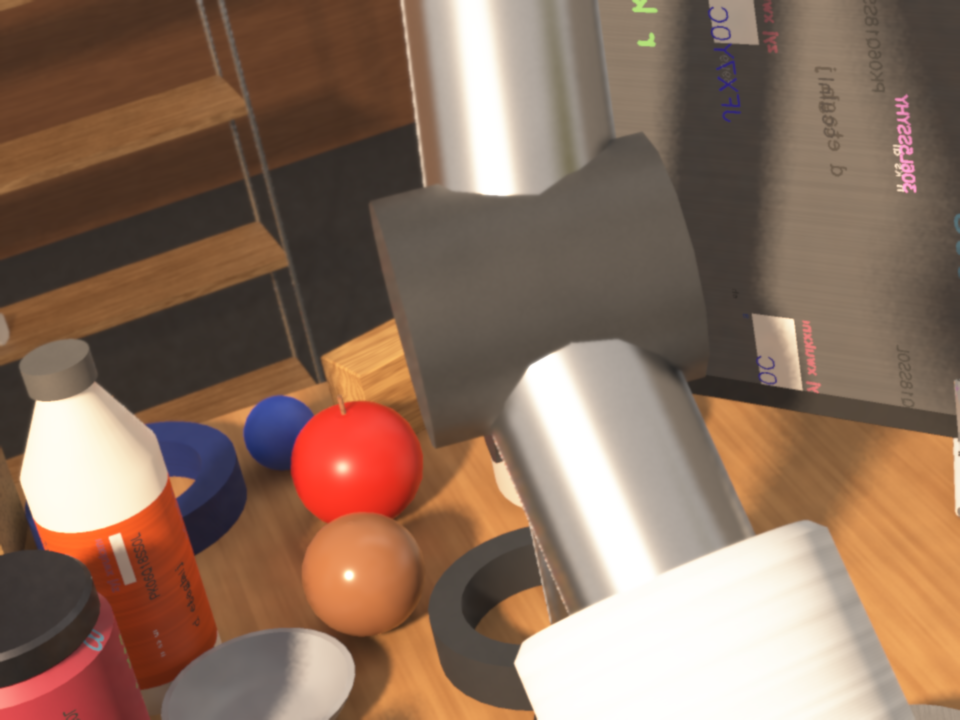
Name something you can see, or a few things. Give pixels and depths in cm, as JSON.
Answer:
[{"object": "ball", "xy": [275, 430], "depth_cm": 101.7}]

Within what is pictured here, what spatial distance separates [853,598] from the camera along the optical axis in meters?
0.398

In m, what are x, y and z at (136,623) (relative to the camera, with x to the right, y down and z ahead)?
(-0.151, 0.116, 0.853)

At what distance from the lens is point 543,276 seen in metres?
0.401

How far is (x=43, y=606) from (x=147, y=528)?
117mm

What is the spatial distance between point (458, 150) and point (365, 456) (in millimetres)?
538

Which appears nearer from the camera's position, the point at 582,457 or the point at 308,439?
the point at 582,457

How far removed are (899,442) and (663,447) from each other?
1.899 feet

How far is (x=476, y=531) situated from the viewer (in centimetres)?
95.7

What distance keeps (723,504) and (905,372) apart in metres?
0.373

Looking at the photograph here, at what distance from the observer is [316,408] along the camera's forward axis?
109.4 cm

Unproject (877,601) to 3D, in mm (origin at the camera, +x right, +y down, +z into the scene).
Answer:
(174, 106, 850)

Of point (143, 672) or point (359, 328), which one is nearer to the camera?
point (143, 672)

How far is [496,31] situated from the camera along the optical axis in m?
0.411

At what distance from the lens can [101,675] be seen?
72.9cm

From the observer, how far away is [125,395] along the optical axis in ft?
10.310

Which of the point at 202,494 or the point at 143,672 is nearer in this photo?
the point at 143,672

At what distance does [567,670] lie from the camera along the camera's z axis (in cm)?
38.8
